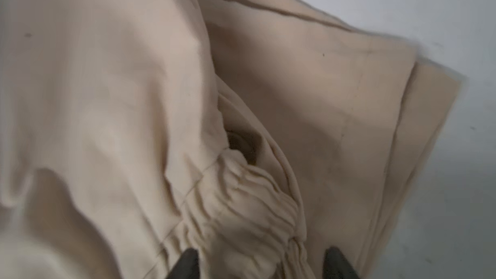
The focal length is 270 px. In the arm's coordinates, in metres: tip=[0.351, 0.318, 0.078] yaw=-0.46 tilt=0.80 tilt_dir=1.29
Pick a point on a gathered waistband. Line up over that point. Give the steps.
Gathered waistband: at (253, 202)
Going straight down, the gripper lands at: (262, 256)
Error right in the picture ≈ -0.002 m
Error up in the picture ≈ 0.018 m
Picture right, in the arm's axes = (cos(yaw), sin(yaw)) = (cos(-0.46), sin(-0.46)) = (0.896, -0.444)
Picture up, in the arm's axes = (-sin(yaw), cos(yaw)) = (0.444, 0.896)
Move = error right · picture right + error up · picture up = -0.002 · (0.896, -0.444) + 0.018 · (0.444, 0.896) = (0.006, 0.017) m
Target = tip + move = (0.351, 0.318) + (0.006, 0.017) = (0.357, 0.335) m
Length of the move = √(0.006² + 0.017²) = 0.018 m
Lined up already (within 0.02 m)? 0.018 < 0.02, so yes
